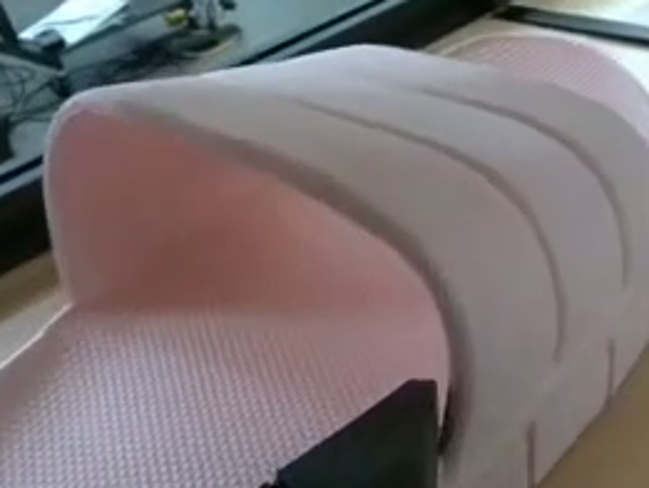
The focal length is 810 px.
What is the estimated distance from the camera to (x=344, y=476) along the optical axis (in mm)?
77

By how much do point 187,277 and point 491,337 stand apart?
0.302 feet

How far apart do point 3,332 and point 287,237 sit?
78 millimetres

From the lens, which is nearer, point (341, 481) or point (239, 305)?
point (341, 481)

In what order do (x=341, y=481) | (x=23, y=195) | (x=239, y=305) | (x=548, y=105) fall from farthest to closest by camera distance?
(x=23, y=195) > (x=239, y=305) > (x=548, y=105) > (x=341, y=481)

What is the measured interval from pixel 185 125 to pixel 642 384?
0.093 meters

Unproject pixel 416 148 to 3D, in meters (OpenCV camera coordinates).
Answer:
(0.015, -0.015, 0.125)

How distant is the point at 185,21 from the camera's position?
2.977 metres

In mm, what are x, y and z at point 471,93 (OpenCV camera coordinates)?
(27, -27, 145)

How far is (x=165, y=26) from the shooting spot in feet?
9.715

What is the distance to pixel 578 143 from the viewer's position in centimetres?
13.8

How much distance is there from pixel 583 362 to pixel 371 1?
0.201 meters

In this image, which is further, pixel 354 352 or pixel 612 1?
pixel 612 1

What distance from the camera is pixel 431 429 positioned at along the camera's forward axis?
92 mm

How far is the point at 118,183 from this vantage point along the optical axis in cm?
17.3

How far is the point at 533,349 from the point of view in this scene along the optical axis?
120mm

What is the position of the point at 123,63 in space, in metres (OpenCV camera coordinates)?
(-0.632, -0.587, 2.864)

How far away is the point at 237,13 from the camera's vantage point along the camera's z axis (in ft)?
10.042

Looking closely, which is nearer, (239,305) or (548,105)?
(548,105)

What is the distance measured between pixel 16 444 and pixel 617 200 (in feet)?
0.397

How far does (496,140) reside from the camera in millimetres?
131

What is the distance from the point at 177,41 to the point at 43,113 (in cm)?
51.4

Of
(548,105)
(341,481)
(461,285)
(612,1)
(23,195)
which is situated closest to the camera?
(341,481)
